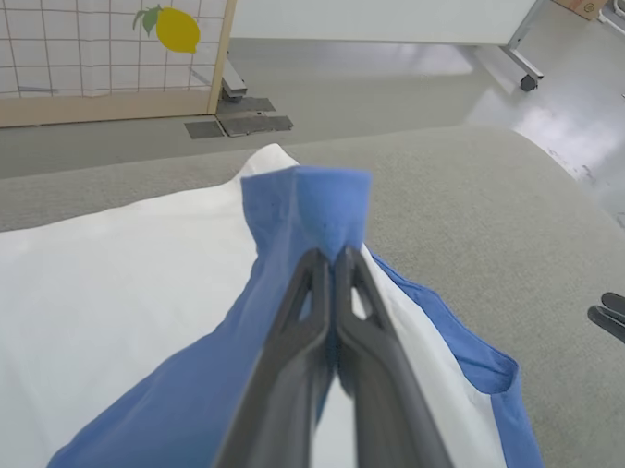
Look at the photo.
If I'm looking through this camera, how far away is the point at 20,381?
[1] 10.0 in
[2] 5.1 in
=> [1]
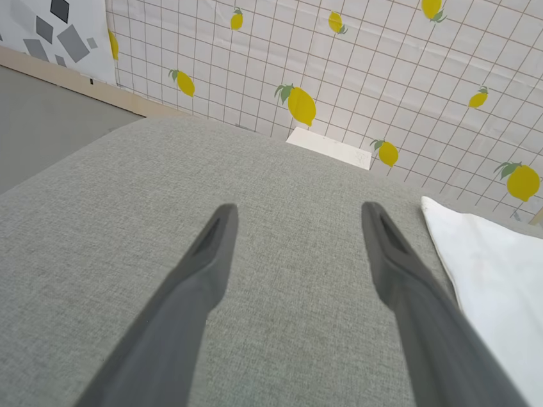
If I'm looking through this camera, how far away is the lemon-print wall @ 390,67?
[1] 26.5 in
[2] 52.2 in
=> [1]
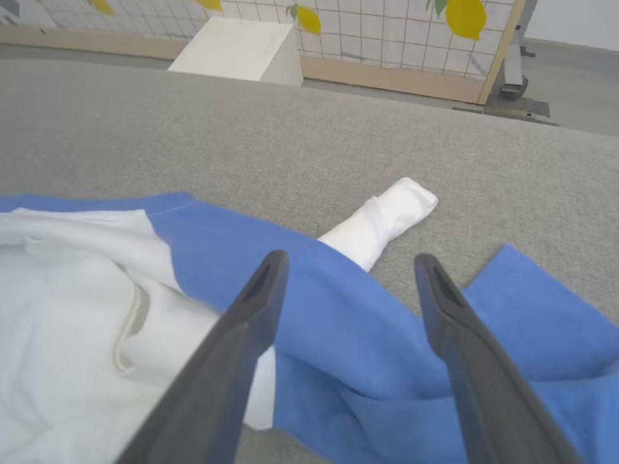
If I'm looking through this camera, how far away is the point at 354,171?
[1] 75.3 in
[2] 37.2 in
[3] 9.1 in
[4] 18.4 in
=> [3]
